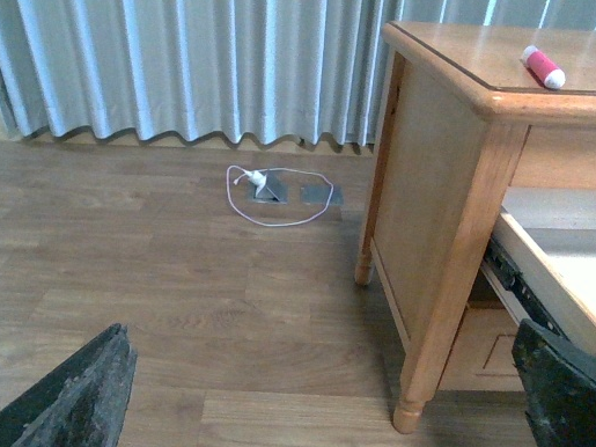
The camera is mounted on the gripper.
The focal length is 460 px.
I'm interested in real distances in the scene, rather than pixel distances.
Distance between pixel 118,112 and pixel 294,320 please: Approximately 1.025 m.
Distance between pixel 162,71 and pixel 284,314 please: Approximately 0.953 m.
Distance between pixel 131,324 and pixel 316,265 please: Approximately 0.426 m.
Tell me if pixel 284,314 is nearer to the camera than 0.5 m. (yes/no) no
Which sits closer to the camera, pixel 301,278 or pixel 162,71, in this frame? Pixel 301,278, it seems.
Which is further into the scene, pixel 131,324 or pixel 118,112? The farther one is pixel 118,112.
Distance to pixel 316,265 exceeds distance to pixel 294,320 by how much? Roughly 0.163 m.
